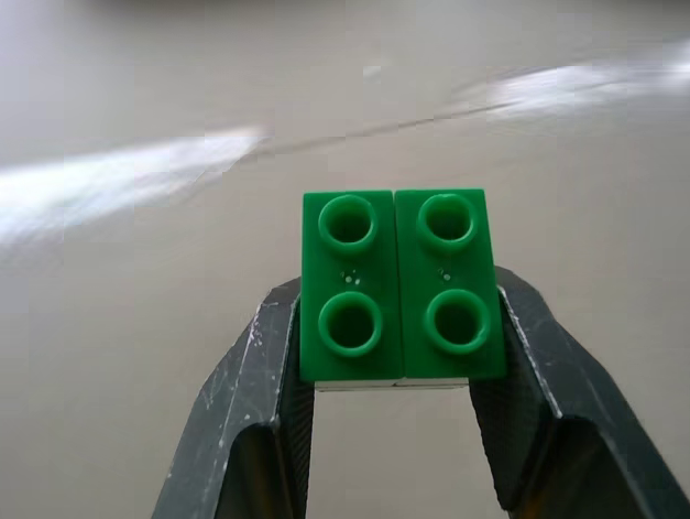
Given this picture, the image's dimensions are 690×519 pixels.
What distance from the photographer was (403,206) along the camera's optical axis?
0.263ft

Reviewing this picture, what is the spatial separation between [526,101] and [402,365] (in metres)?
0.236

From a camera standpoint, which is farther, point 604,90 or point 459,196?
point 604,90

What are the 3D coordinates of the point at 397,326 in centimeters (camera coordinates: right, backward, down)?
(0.9, -7.2, 1.1)

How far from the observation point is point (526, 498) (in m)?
0.066

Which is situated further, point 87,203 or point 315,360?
point 87,203

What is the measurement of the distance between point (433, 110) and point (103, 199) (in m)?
0.178

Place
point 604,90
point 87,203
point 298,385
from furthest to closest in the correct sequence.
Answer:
point 604,90 → point 87,203 → point 298,385

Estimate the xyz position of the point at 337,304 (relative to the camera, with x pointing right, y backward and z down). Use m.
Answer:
(-0.001, -0.071, 0.007)

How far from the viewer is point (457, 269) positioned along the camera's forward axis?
76mm

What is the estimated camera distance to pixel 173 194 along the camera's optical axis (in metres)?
0.205

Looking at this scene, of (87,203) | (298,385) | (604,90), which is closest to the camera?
(298,385)

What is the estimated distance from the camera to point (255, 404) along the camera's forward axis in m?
0.060

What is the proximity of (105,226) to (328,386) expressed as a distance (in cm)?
16.2

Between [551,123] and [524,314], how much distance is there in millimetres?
211

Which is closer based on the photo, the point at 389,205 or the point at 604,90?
the point at 389,205

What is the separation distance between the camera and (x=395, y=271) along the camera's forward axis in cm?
7.6

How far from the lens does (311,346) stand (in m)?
0.071

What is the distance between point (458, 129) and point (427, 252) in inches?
7.19

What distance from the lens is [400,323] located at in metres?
0.072

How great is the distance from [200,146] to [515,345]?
0.199 m

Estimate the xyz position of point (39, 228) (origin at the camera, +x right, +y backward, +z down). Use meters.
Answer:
(-0.136, -0.191, -0.014)

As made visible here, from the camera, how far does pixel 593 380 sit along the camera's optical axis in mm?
61
